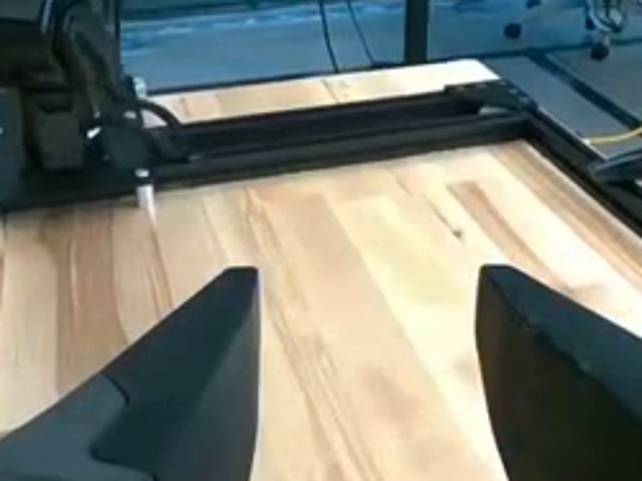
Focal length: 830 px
> whether the spot at pixel 218,47 is farther from the viewer than the spot at pixel 241,385
Yes
> Camera-to-spot at pixel 604,6 range in centimeters?
301
> Range to the spot at pixel 211,349 in centimeters?
8
> Does the spot at pixel 300,147 appear closer to the camera than the spot at pixel 310,364 in this picture?
No
> the depth at the spot at pixel 338,131 in centimeters?
66
